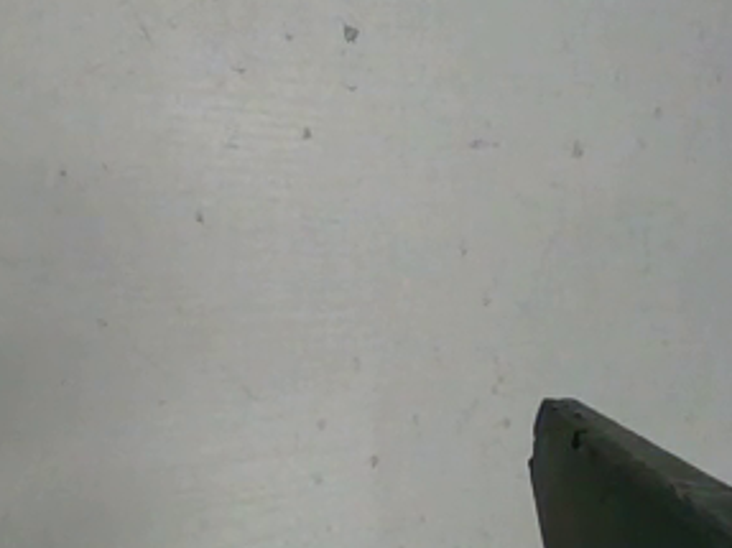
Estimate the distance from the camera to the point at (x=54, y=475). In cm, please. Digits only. 24.0
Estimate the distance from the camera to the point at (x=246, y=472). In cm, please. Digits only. 27.3
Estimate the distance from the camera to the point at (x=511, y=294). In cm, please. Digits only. 33.5
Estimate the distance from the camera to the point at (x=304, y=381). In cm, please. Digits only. 28.6
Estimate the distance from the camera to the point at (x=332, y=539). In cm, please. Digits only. 29.0
